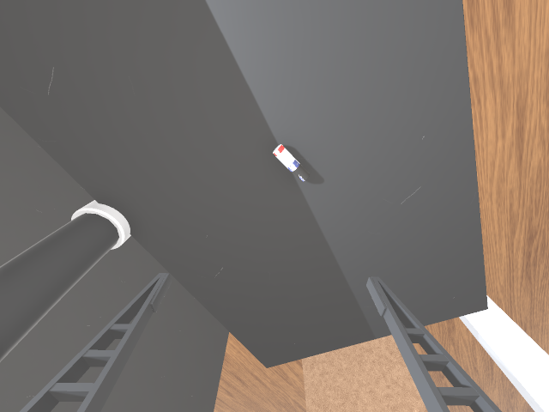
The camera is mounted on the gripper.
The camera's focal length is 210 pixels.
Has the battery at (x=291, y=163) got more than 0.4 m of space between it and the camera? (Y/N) N
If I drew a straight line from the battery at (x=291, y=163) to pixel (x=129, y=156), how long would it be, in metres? ~0.253 m
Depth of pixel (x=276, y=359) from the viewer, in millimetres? ~611 mm
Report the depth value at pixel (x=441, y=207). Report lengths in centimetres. ~37.6 cm
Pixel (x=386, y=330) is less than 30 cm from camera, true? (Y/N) N
